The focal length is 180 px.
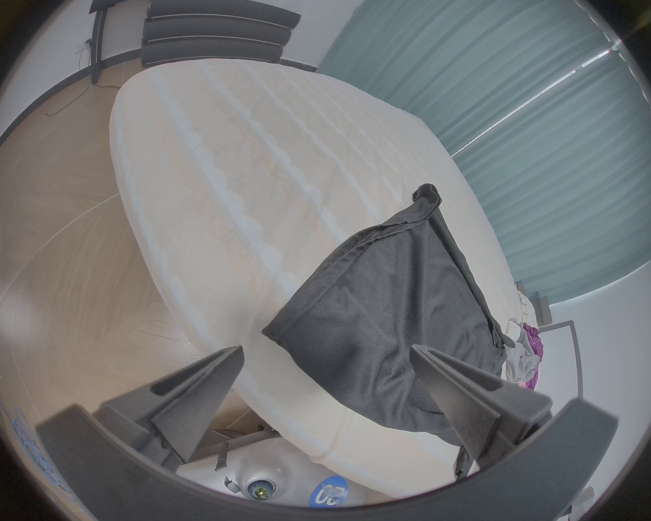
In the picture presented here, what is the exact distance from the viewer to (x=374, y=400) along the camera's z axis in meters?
0.142

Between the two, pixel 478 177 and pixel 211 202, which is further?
pixel 478 177

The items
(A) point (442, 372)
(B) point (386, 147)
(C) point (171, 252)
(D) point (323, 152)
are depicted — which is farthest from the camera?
(B) point (386, 147)

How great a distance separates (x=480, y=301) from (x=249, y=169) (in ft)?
1.712

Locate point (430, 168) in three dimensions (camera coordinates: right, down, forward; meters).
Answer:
(0.328, -0.291, 0.484)

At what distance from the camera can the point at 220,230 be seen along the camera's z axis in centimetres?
12.8

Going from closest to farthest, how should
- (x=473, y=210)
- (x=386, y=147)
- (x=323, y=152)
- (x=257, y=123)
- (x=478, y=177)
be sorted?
(x=257, y=123)
(x=323, y=152)
(x=386, y=147)
(x=473, y=210)
(x=478, y=177)

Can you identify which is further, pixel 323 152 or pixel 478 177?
pixel 478 177

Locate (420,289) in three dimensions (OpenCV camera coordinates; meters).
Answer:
(0.125, 0.039, 0.221)

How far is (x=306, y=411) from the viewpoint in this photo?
0.120 metres

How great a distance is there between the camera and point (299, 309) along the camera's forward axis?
14.0 cm

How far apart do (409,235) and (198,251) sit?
256 mm

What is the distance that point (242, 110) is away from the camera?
0.577 feet

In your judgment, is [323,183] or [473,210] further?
[473,210]

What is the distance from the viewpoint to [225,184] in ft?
0.456

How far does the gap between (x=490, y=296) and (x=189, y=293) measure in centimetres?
69.8

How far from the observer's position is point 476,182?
1113mm

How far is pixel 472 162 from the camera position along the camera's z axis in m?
1.062

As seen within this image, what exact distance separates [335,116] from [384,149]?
12.5cm

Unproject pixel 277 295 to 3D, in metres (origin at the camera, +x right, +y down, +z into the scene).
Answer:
(-0.037, 0.027, 0.136)

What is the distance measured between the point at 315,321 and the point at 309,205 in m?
0.110

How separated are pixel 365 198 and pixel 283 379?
222 millimetres

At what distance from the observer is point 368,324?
16.5cm
